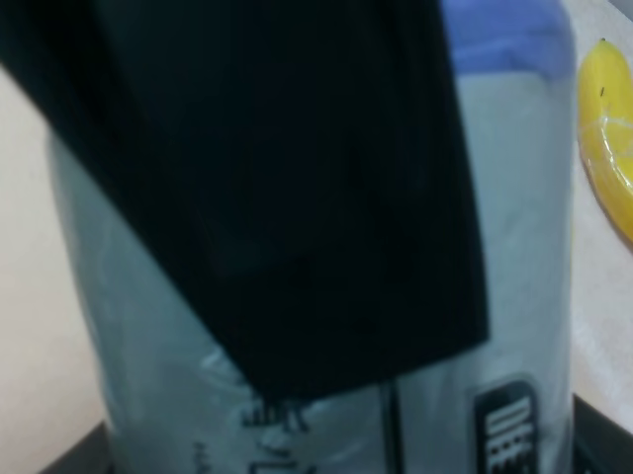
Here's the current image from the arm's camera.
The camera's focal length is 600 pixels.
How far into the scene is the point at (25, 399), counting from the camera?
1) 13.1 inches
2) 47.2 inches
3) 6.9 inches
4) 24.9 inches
1
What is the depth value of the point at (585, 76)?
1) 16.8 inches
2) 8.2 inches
1
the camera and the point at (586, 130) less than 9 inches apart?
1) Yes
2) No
2
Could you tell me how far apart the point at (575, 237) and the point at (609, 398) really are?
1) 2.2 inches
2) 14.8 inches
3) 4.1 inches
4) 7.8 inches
3
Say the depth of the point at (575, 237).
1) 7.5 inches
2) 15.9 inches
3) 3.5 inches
2
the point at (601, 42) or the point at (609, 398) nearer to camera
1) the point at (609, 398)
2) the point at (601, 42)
1
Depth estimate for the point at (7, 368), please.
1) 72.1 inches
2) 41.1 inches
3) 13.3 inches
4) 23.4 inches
3
